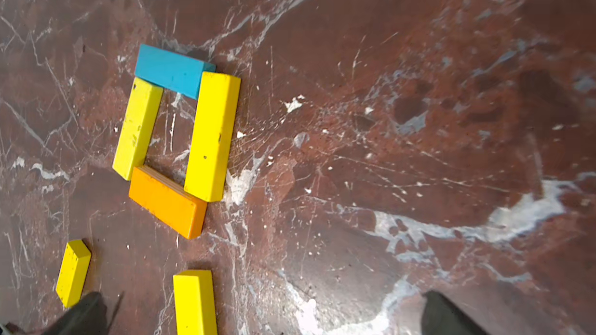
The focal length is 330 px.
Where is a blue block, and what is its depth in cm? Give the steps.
Position in the image: (172, 72)
Edge pixels: (166, 88), (178, 54)
Span in the image = √((178 − 166)² + (88 − 54)²) = 36 px
Real span ≈ 3.0 cm
Distance = focal length × real span / span in the image = 330 × 3.0 / 36 = 27.5 cm
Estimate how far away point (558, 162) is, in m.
0.14
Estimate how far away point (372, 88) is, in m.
0.19
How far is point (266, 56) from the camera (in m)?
0.24
